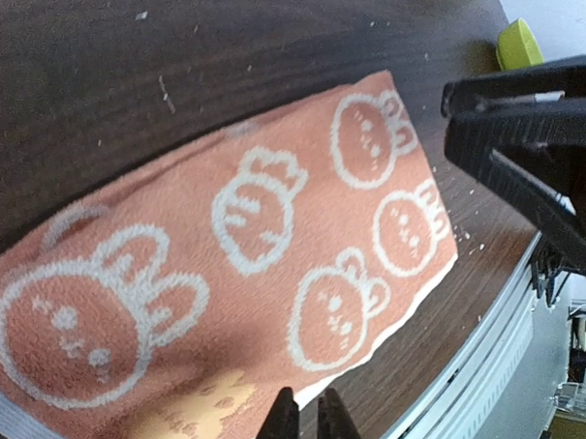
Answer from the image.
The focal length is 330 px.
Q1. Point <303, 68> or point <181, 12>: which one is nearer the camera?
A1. point <181, 12>

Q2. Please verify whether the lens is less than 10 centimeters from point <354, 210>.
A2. no

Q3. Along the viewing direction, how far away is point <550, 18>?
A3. 39.4 centimeters, roughly.

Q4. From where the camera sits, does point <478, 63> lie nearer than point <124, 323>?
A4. no

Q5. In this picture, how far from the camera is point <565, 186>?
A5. Maybe 11.6 centimeters.

